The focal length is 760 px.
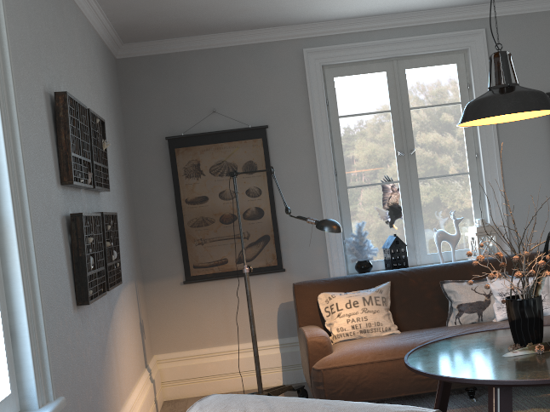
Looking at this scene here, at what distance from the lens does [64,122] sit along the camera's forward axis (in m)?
3.35

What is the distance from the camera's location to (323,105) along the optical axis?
19.3 ft

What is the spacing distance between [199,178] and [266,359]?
1.49 metres

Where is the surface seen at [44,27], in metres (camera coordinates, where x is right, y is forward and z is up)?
(-1.04, 3.44, 0.81)

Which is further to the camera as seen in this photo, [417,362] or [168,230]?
[168,230]

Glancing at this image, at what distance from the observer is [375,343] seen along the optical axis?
15.5 ft

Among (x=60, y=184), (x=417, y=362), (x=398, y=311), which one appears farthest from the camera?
(x=398, y=311)

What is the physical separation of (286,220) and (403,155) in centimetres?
104

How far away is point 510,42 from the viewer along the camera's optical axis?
5987 mm

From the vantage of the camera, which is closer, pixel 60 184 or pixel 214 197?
pixel 60 184

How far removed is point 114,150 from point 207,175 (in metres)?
0.89

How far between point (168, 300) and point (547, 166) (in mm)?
3155

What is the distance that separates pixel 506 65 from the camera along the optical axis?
3777mm

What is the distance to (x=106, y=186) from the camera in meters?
4.27

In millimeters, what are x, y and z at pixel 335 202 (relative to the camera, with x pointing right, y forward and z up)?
(473, 5876, 29)

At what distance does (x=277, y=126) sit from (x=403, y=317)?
1.76 m

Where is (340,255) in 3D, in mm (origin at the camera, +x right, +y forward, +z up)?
(513, 5871, -388)

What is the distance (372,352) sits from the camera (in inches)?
181

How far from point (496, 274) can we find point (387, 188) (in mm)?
2155

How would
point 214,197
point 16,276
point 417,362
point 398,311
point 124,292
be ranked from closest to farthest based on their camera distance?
point 16,276
point 417,362
point 124,292
point 398,311
point 214,197

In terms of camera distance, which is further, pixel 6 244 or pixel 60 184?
pixel 60 184

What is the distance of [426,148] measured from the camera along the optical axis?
5.98 meters

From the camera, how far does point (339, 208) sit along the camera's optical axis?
595 centimetres
